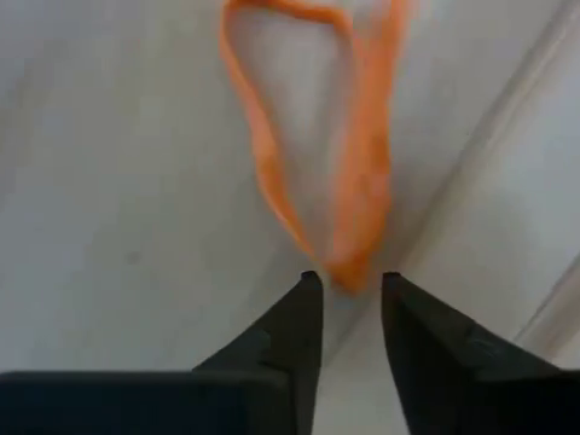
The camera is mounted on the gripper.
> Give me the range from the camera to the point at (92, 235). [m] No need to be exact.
0.11 meters
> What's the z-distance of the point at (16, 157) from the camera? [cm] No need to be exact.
10 centimeters
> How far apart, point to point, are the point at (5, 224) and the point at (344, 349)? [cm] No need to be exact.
10 centimeters
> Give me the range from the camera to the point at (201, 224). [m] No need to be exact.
0.11 meters
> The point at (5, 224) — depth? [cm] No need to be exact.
11 centimeters
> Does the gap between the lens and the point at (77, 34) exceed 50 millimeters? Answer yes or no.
yes
